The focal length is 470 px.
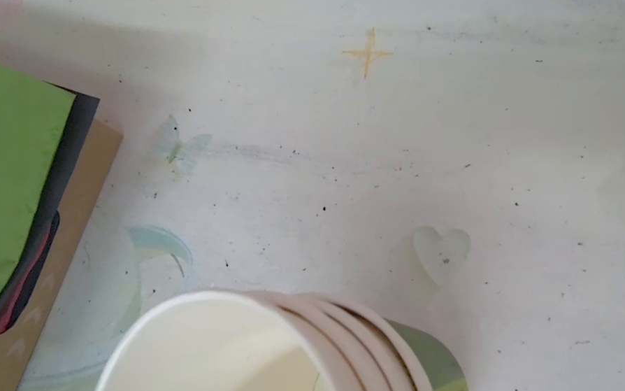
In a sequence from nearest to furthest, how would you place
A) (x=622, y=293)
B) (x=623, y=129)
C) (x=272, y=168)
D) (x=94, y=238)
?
(x=622, y=293), (x=623, y=129), (x=272, y=168), (x=94, y=238)

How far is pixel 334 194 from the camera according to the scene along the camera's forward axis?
302 mm

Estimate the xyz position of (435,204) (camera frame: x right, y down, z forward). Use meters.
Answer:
(0.076, 0.006, 0.280)

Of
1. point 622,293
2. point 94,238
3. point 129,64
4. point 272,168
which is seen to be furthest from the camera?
point 129,64

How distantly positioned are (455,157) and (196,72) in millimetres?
199

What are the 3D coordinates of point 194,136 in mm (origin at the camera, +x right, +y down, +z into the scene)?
(-81, -38, 345)

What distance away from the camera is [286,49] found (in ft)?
1.126

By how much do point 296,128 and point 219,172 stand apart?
0.059m

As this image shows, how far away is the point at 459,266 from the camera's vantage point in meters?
0.266

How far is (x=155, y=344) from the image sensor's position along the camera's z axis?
0.118 meters

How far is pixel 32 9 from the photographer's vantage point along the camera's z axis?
42.9 cm

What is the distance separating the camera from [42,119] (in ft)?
0.937

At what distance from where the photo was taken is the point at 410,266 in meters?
0.274

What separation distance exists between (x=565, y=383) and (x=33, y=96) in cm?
33.3

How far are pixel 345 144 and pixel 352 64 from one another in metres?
0.055

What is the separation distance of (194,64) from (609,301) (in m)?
0.313

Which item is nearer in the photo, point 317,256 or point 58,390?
point 317,256

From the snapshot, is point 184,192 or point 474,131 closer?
point 474,131

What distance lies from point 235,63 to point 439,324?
223 millimetres

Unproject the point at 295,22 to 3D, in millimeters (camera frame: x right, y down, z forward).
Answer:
(-10, -116, 347)

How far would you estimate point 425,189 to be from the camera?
11.19 inches

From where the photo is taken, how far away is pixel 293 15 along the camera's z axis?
1.147 ft
